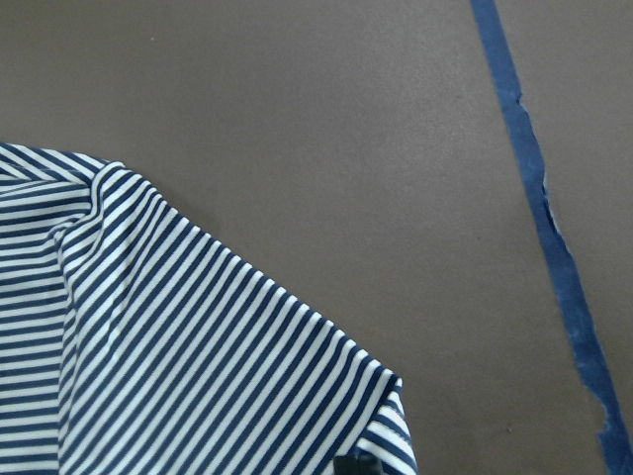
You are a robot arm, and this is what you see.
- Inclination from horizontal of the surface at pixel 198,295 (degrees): 4
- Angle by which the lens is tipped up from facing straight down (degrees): 17
